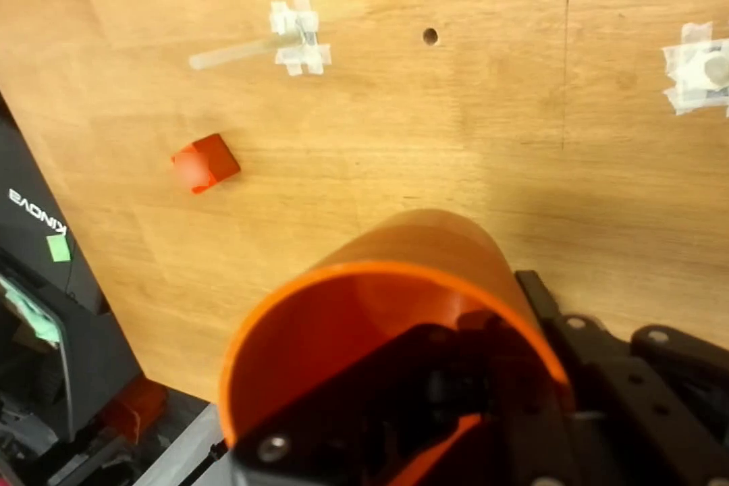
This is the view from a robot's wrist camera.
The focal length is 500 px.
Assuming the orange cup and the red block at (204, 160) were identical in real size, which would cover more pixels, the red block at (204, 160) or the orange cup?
the orange cup
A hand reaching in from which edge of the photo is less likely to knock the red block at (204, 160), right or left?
right
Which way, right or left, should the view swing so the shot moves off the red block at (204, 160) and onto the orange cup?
right
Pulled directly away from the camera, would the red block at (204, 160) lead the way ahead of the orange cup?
yes
